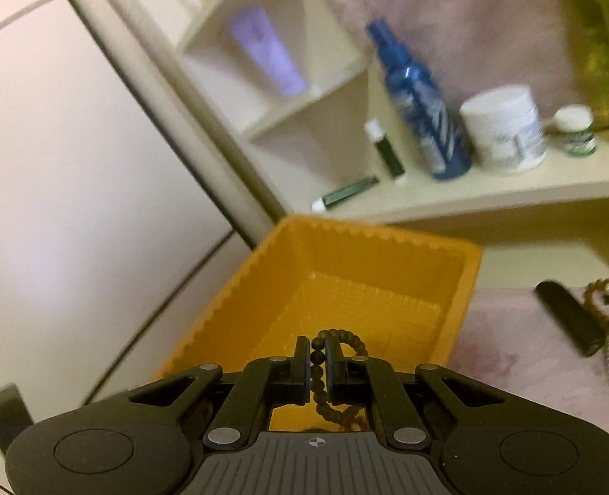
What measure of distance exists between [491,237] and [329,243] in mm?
185

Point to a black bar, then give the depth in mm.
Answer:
[569, 317], 168 mm

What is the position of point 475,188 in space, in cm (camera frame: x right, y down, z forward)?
(13.6, -4.9, 22.6)

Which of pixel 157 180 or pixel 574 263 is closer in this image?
pixel 574 263

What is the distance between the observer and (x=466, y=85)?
224 millimetres

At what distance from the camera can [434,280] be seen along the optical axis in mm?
273

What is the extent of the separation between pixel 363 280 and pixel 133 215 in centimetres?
36.4

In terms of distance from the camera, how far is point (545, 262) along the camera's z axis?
24.0 cm

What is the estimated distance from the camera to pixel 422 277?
28.0 centimetres

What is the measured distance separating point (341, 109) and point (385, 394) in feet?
1.102

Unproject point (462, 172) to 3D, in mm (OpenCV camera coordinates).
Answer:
(138, -68, 250)

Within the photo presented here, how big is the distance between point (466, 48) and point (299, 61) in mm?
180

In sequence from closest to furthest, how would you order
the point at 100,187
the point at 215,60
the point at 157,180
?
the point at 215,60, the point at 100,187, the point at 157,180

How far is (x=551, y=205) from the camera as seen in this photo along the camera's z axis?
0.261 metres

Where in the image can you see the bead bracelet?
(317, 357)

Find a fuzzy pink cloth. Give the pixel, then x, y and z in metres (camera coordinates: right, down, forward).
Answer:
[508,382], at (0.147, 0.095, 0.179)

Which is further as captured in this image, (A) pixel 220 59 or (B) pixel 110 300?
(B) pixel 110 300

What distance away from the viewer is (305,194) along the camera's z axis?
0.374m

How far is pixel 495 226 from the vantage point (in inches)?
12.58

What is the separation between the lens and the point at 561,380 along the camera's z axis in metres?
0.150
